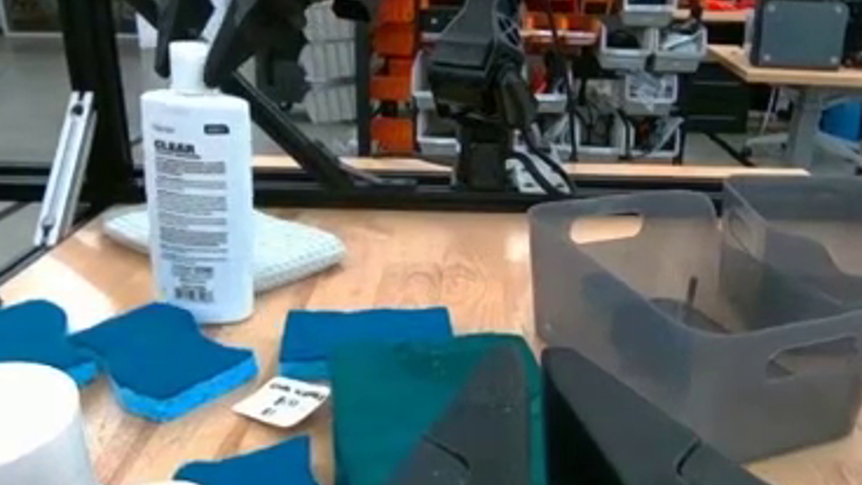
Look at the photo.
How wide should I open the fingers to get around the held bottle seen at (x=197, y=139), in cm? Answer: roughly 6.3 cm
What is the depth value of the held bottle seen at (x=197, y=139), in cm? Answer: Approximately 44.4 cm.
